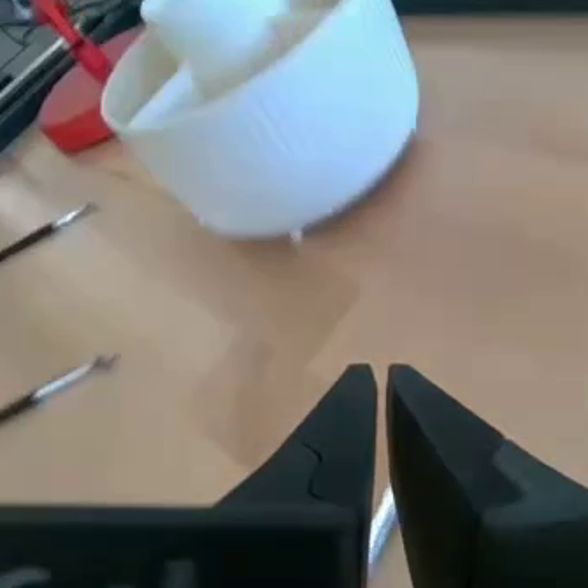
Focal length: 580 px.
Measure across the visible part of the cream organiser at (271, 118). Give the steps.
Physical span ≈ 15.9 cm
Edges: (102, 114), (416, 114)
Span in the image = 416 − 102 = 314 px
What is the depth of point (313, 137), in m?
0.253
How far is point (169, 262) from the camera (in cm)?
35.2
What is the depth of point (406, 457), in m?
0.091
